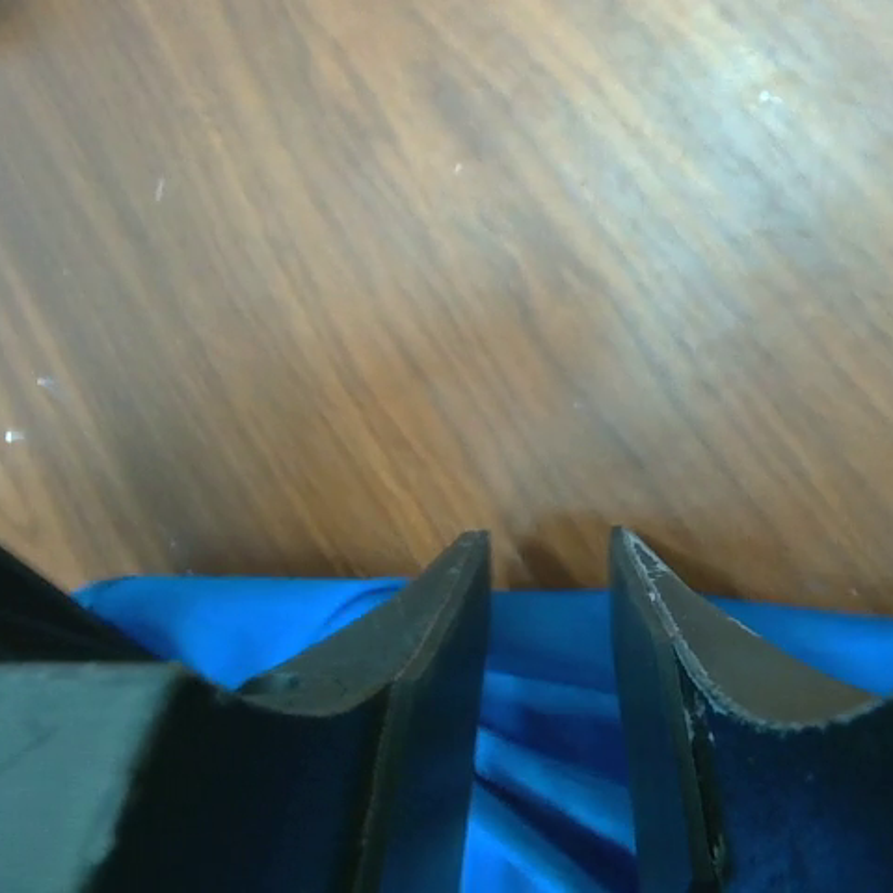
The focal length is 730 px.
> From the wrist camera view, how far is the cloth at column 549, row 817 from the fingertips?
approximately 0.057m
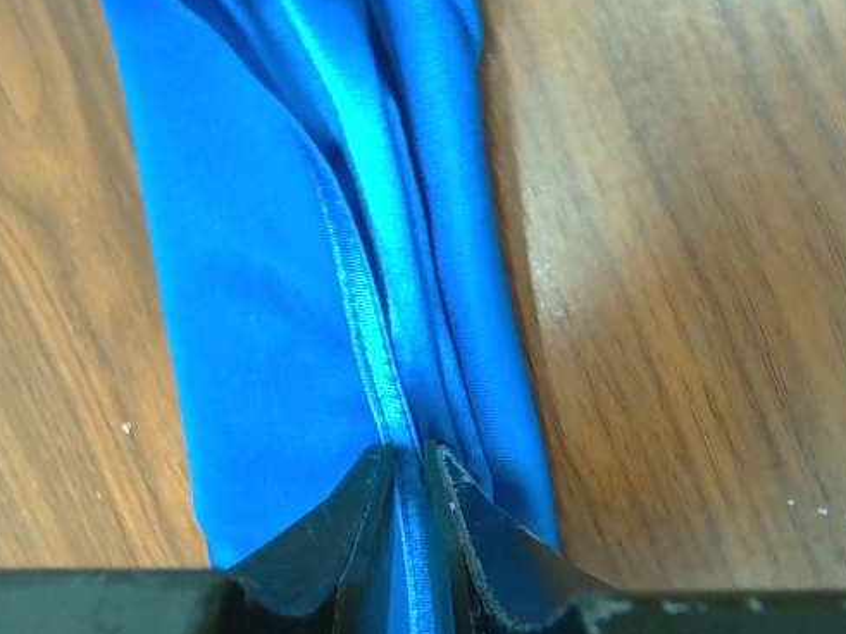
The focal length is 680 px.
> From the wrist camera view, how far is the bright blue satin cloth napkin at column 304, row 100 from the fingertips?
approximately 0.077m
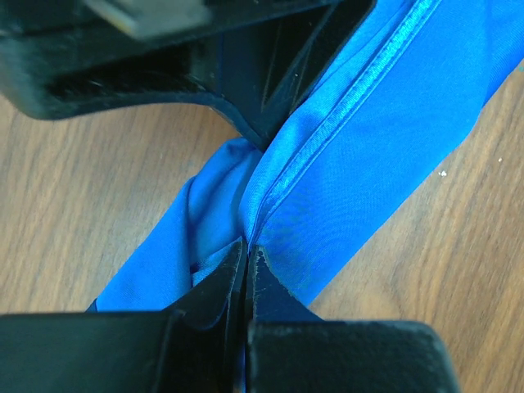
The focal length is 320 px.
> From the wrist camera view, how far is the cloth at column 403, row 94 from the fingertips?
approximately 0.101m
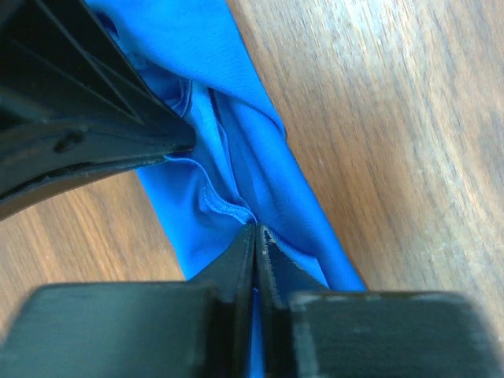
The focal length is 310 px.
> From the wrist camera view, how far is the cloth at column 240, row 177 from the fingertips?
approximately 0.027m
